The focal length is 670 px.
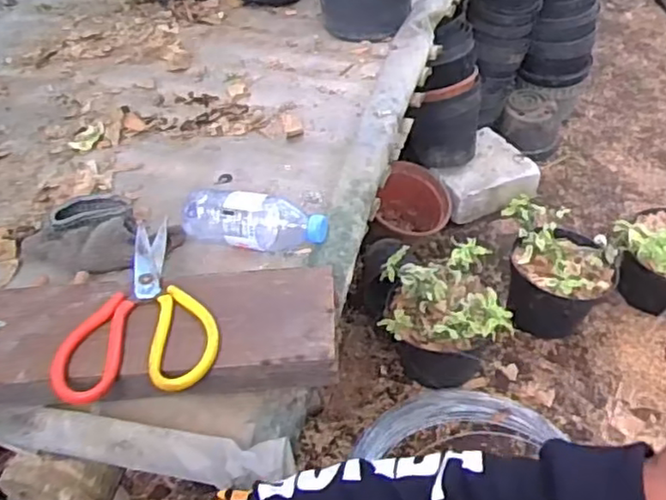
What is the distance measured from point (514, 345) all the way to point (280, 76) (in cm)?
57.6

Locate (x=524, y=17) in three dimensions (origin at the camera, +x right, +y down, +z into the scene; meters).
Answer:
(0.374, -0.453, 1.294)

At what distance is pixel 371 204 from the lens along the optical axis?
69.3 cm

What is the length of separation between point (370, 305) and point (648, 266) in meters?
0.455

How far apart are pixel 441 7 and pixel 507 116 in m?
0.481

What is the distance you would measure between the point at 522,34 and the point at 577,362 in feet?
2.236

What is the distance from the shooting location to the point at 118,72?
102.5cm

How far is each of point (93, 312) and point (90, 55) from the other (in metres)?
0.668

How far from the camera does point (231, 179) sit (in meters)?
0.752

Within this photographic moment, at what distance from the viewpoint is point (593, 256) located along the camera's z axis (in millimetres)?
1088

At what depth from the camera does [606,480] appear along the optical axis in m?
0.292

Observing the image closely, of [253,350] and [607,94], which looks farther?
[607,94]

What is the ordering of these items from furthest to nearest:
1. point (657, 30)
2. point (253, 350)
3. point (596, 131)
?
point (657, 30) > point (596, 131) > point (253, 350)

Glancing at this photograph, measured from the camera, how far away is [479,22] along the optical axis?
1326mm

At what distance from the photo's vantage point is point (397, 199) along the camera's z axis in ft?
4.324

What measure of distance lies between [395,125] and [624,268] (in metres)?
0.647

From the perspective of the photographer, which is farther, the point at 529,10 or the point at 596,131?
the point at 596,131

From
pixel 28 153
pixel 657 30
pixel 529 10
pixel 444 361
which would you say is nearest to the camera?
pixel 28 153

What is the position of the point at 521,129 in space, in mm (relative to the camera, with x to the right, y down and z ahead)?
(413, -264, 1457)

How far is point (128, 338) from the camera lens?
550 millimetres

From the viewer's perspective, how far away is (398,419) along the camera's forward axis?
0.990 metres

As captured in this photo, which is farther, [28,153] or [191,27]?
[191,27]

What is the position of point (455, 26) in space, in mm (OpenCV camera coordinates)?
(226, -413, 1229)
